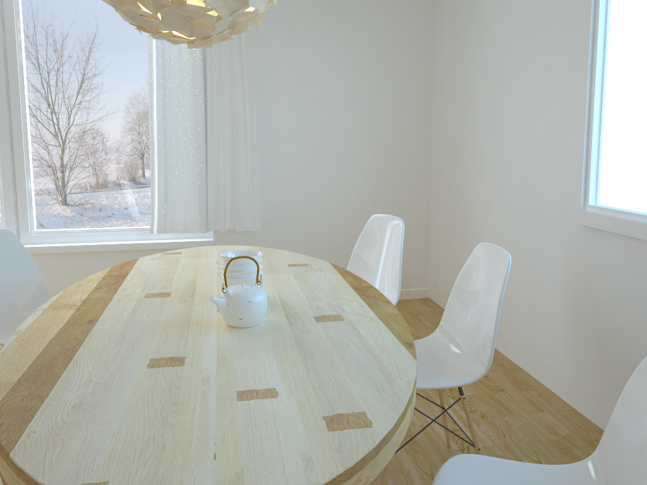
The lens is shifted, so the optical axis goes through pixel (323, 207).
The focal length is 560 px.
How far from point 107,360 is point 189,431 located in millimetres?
455

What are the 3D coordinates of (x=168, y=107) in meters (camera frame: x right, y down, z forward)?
(-1.08, -0.70, 3.91)

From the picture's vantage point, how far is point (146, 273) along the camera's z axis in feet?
7.78

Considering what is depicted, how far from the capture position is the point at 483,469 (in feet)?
4.60

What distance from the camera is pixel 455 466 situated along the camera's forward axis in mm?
1402

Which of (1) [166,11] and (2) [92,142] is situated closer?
(1) [166,11]

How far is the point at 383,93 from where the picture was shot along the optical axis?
14.0ft

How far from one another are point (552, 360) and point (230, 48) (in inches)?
113

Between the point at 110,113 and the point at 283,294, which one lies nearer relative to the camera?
the point at 283,294

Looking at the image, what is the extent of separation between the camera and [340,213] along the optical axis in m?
4.33

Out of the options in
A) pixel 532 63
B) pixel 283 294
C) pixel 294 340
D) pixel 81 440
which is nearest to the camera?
pixel 81 440

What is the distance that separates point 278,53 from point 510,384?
2702 millimetres

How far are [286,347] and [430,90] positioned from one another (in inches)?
127

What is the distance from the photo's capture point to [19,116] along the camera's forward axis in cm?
389

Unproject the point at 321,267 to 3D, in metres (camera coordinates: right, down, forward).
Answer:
(-0.01, 0.27, 2.46)

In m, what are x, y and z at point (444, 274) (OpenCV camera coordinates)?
(0.91, 0.51, 4.21)

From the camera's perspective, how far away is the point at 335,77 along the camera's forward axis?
419cm

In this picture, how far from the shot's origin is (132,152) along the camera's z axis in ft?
13.4

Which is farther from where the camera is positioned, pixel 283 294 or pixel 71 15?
pixel 71 15

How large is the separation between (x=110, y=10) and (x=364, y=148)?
2.07 metres

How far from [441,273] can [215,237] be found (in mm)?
1732

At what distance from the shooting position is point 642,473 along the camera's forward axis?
1.13 metres

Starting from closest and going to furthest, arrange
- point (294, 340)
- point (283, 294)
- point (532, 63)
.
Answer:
1. point (294, 340)
2. point (283, 294)
3. point (532, 63)
